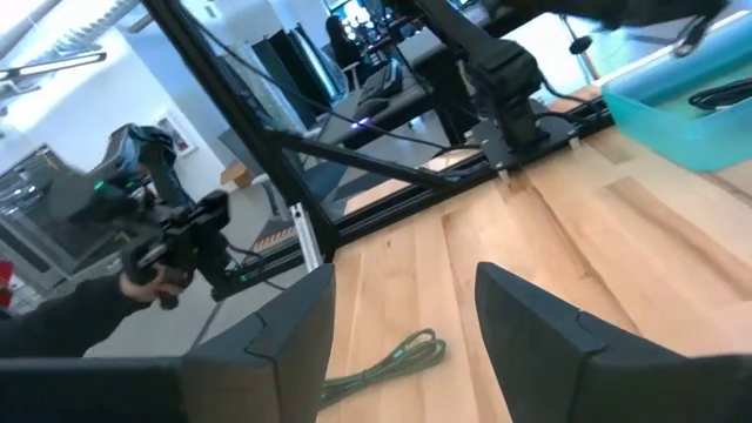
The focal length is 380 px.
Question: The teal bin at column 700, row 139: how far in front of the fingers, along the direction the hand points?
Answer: 0.274 meters.

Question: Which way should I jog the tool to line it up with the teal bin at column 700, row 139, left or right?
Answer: Right.

